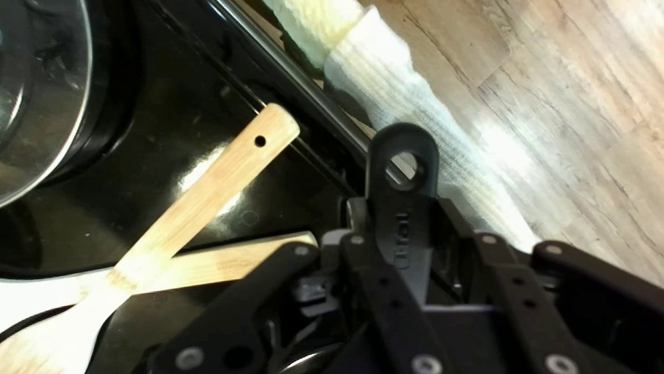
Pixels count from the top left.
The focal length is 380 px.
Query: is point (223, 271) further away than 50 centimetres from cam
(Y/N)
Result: N
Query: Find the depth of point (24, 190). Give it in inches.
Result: 8.1 inches
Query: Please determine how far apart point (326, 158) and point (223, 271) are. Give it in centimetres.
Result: 10.1 centimetres
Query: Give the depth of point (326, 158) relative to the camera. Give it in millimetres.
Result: 246 millimetres
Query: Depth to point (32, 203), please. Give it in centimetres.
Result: 24.8 centimetres
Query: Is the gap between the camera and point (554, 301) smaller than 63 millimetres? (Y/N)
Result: N
